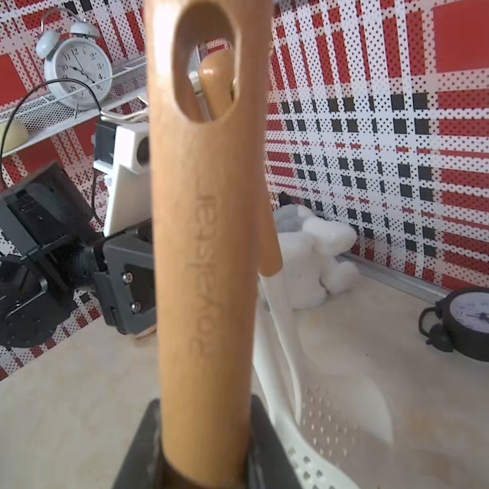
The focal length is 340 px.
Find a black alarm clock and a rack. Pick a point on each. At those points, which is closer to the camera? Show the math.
Black alarm clock: pixel (482, 329), depth ≈ 42.8 cm
Rack: pixel (45, 115), depth ≈ 62.2 cm
Comparison: 42.8 < 62.2
Closer: black alarm clock
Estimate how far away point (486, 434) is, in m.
0.365
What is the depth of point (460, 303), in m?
0.463
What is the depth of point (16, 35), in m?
0.625
